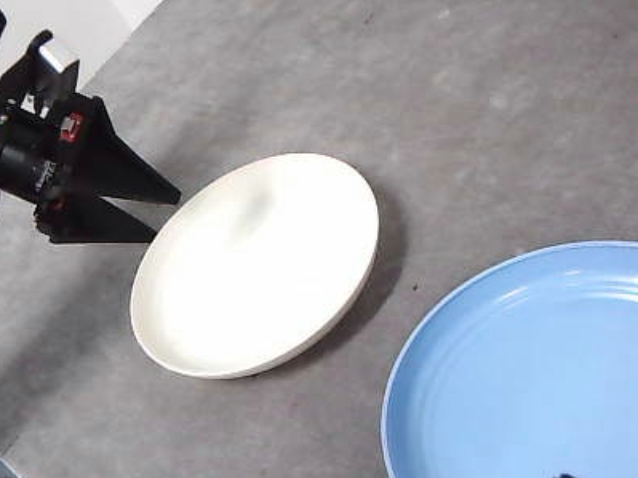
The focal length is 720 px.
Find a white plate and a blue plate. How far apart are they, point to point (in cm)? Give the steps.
White plate: pixel (258, 266), depth: about 54.0 cm
Blue plate: pixel (592, 416), depth: about 36.7 cm
Offset across the image: about 19.8 cm
Depth offset = 54.0 - 36.7 = 17.3 cm
Straight-line distance = sqrt(offset across the image^2 + depth offset^2) = sqrt(19.8^2 + 17.3^2) = 26.3 cm
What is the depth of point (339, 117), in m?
0.597
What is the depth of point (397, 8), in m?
0.644
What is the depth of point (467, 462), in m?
0.381
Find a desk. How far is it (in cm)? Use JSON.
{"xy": [528, 90], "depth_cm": 51.8}
